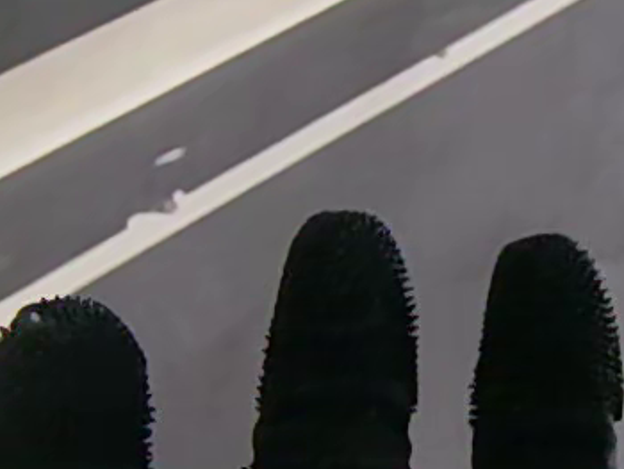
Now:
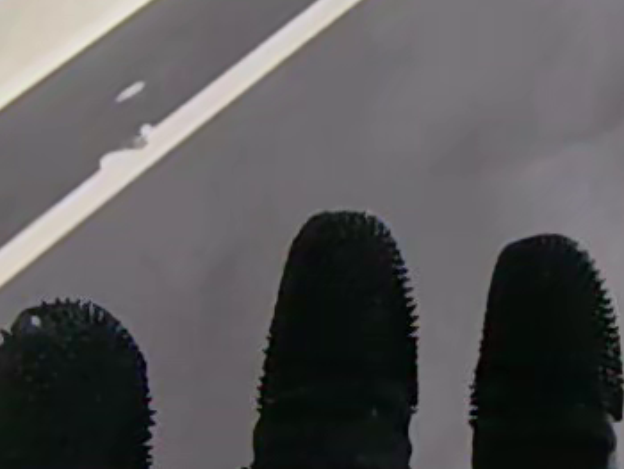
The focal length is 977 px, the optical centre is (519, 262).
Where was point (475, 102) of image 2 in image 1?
[505, 210]
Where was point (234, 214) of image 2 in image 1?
[249, 290]
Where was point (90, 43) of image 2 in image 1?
[137, 106]
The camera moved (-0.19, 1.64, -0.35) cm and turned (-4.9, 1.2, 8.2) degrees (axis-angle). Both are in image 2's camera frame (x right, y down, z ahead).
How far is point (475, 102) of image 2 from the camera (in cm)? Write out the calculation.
In image 1: (505, 210)
Lens distortion: small
Corrected for the turn = (505, 210) rotated by (4.9, -1.2, -8.2) degrees = (471, 130)
Disparity in y = 130 - 102 = 28 px
Pixels from centre = 130 - 262 = -132 px
Depth = (focal length · move down - pixels from centre · move ahead) / disparity = (977 · 1.64 - (-132) · (-0.35)) / 28 = (1602.28 - 46.2) / 28 = 1556.08 / 28 = 55.6 cm
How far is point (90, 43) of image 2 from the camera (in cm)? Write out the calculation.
In image 1: (137, 106)
Lens distortion: small
Corrected for the turn = (137, 106) rotated by (4.9, -1.2, -8.2) degrees = (82, 77)
Disparity in y = 77 - 43 = 34 px
Pixels from centre = 77 - 262 = -185 px
Depth = (focal length · move down - pixels from centre · move ahead) / disparity = (977 · 1.64 - (-185) · (-0.35)) / 34 = (1602.28 - 64.75) / 34 = 1537.53 / 34 = 45.2 cm
